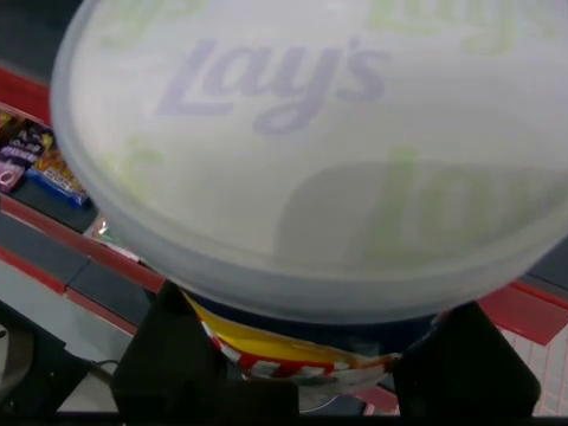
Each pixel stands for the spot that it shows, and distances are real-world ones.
**Question:** Please compute the straight-line distance between the spot at (43,113) and the spot at (36,252). Tell me briefly.
**Answer:** The distance is about 97.2 centimetres.

**Question:** What is the true 3D distance from the spot at (0,20) to the spot at (540,304)? Tell me briefly.
**Answer:** Around 57.9 centimetres, point to point.

**Question:** What's the straight distance from the spot at (34,198) over to the spot at (116,268)? Tell me briefly.
**Answer:** It comes to 23.8 centimetres.

**Question:** Depth estimate for the spot at (116,268), please. Tell me briefly.
**Answer:** It's 73.7 centimetres away.

